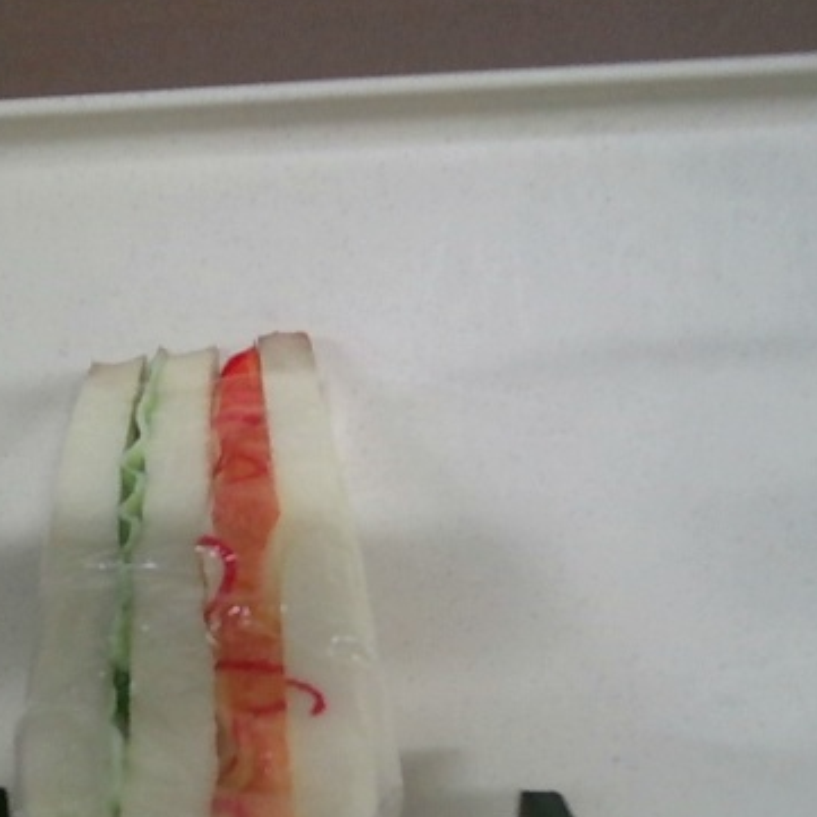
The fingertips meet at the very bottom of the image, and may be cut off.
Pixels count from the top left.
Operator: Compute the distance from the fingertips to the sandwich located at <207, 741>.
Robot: 46 mm.
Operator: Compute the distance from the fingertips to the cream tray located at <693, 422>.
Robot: 120 mm.
